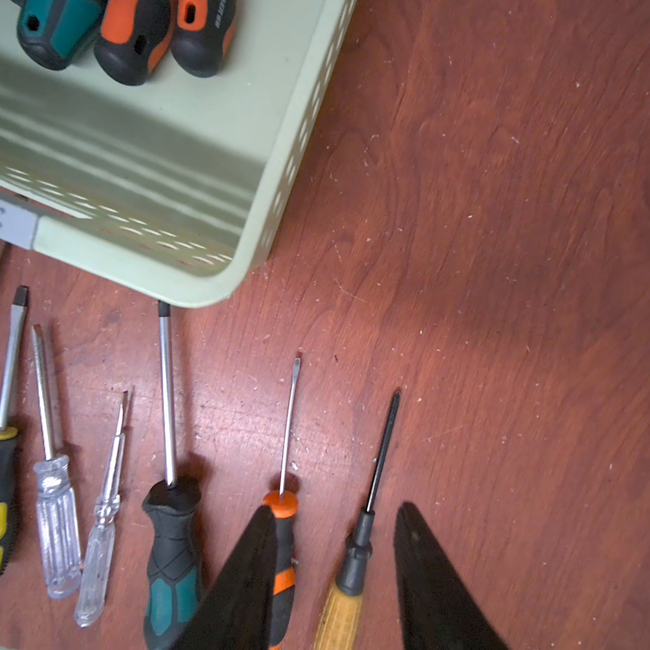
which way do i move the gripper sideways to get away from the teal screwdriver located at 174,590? right
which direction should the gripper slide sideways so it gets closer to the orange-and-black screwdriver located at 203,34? left
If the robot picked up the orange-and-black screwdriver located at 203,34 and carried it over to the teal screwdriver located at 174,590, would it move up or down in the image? down
